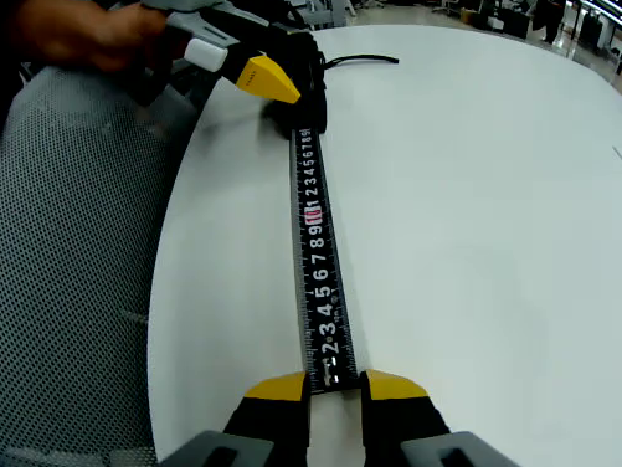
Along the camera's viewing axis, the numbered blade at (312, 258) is 14 centimeters out.
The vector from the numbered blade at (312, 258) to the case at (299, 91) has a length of 14 centimeters.
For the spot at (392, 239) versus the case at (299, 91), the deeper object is the case at (299, 91).
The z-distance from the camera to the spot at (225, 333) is 15 centimeters.
